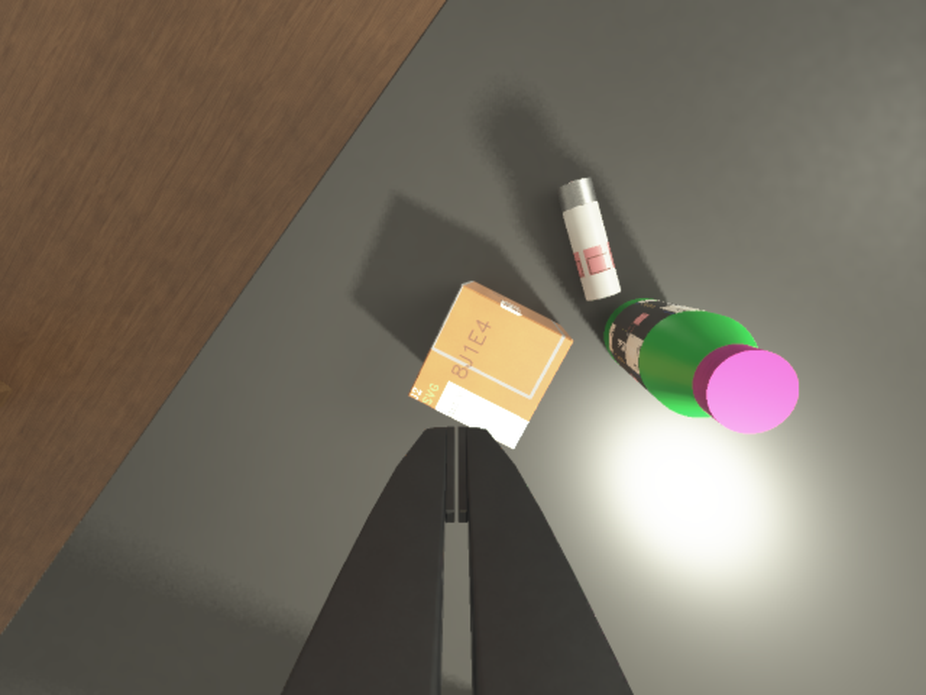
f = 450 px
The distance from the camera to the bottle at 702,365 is 167 mm.
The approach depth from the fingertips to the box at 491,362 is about 101 mm.
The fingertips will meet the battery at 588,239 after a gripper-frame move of 78 mm to the right, 11 mm up and 159 mm forward.
